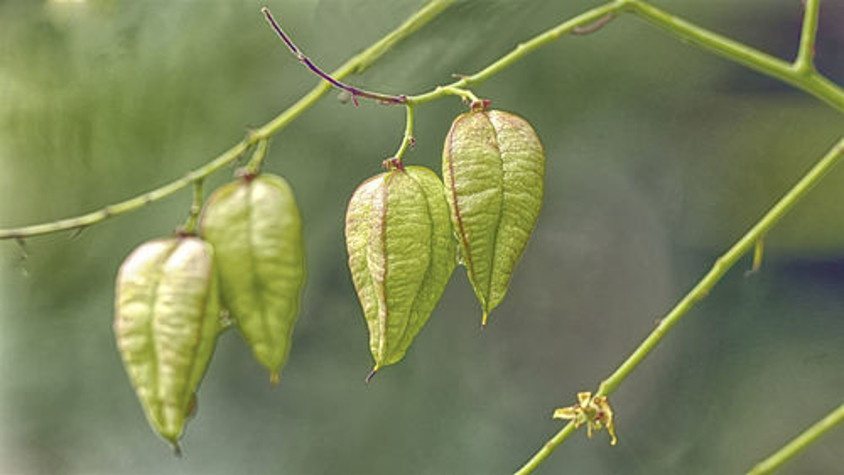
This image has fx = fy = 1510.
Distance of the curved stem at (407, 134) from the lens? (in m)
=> 0.318
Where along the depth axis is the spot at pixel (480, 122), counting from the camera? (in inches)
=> 12.5
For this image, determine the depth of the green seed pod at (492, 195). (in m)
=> 0.311
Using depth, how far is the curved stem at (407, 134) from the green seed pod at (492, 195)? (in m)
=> 0.023
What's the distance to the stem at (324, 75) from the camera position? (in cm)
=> 31.2
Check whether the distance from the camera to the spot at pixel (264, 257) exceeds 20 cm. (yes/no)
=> Yes.
